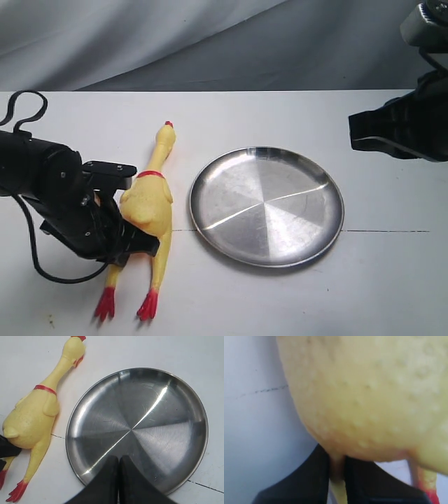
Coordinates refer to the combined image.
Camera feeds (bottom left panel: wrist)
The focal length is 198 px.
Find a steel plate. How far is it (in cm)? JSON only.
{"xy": [148, 417], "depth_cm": 39.1}
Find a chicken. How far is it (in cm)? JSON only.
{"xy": [31, 417], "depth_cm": 38.0}
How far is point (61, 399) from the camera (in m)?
0.47
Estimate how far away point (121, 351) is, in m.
0.48
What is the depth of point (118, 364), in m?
0.47
